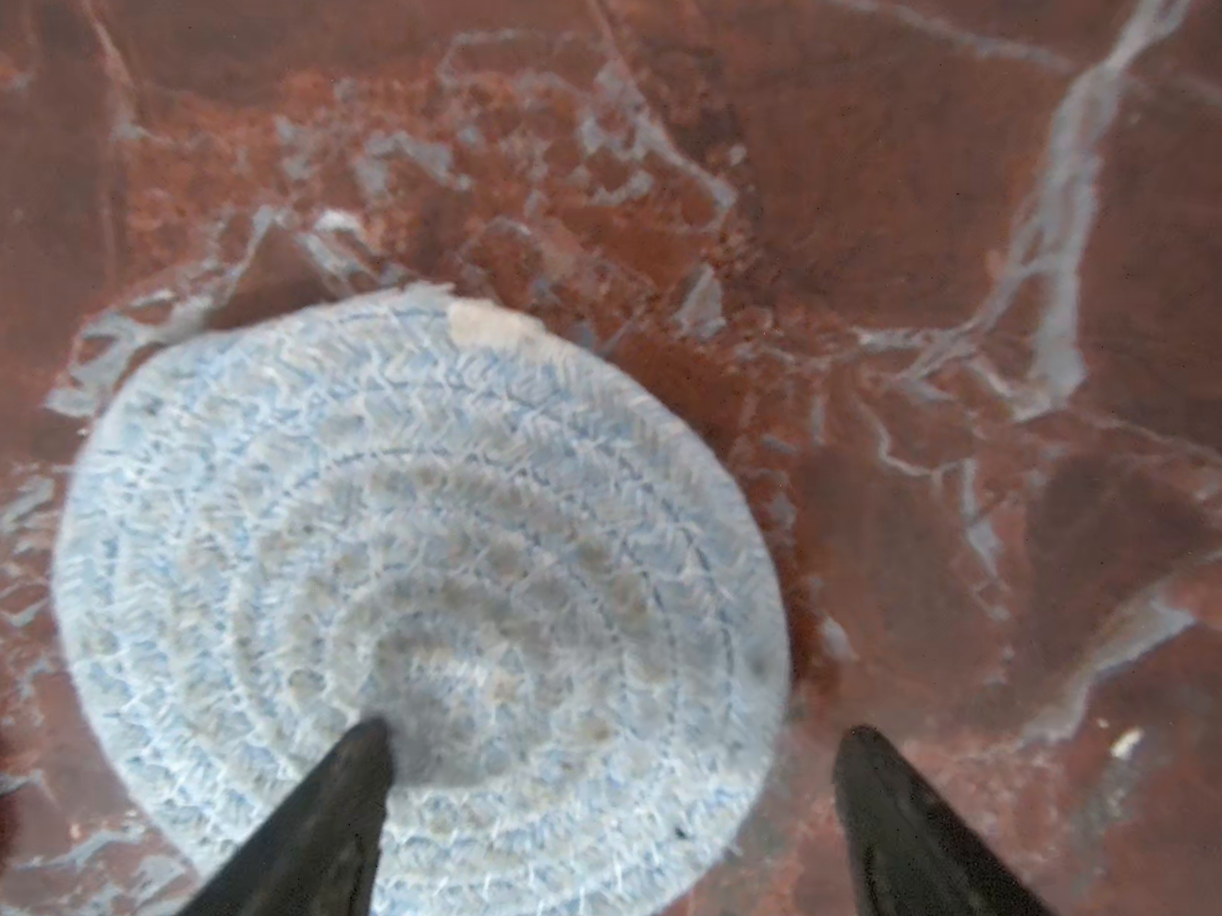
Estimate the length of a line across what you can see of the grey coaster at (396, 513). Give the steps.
Physical size: about 10.9 cm
Edges: (73, 478), (771, 756)
Apparent size = sqrt((771 - 73)^2 + (756 - 478)^2) = 751 px
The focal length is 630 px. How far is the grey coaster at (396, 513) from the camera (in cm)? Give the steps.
Distance from the camera = focal length * physical size / apparent size = 630 * 10.9 / 751 = 9.1 cm
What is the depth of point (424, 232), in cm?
8.5
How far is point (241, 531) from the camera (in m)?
0.09
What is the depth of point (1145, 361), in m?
0.09
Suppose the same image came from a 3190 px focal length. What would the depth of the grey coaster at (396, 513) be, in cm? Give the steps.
Distance from the camera = focal length * physical size / apparent size = 3190 * 10.9 / 751 = 46.3 cm
